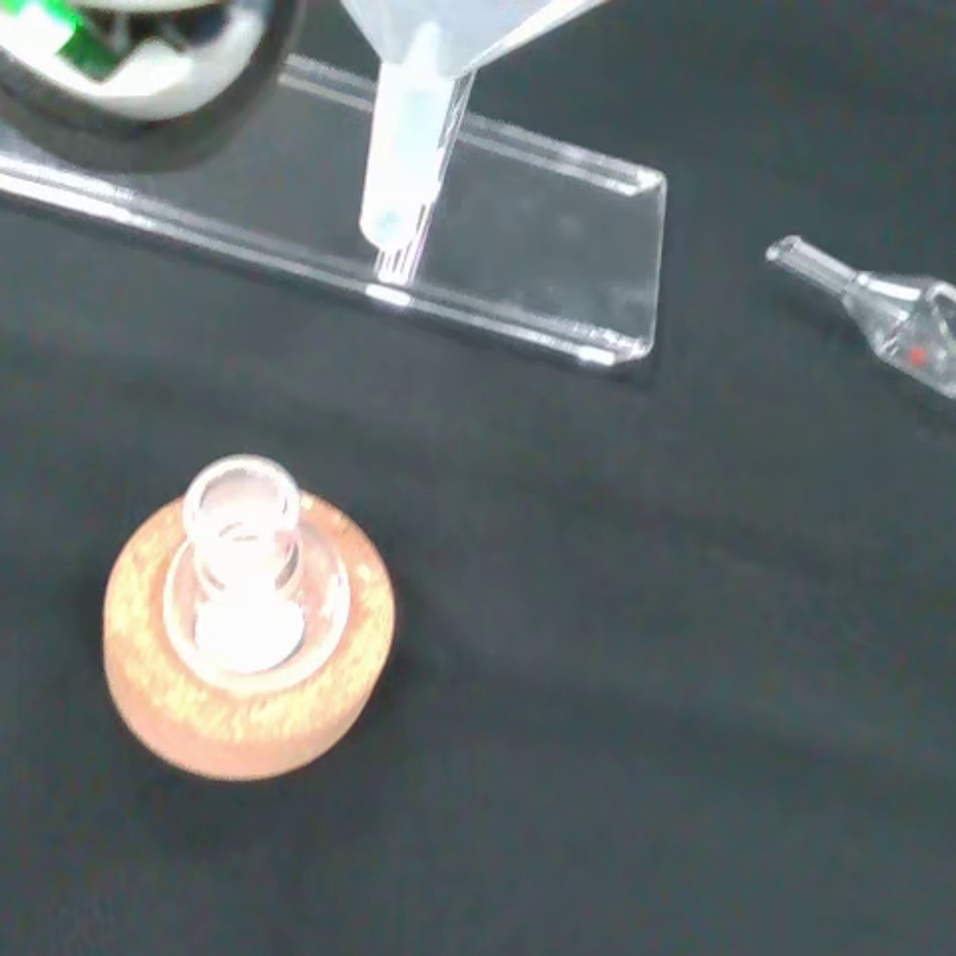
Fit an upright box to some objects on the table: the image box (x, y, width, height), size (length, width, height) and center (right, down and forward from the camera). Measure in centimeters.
1. round cork stand: [104, 492, 290, 289]; [7.7, 7.3, 3.1]; [-6.5, 4.7, 34.9] cm

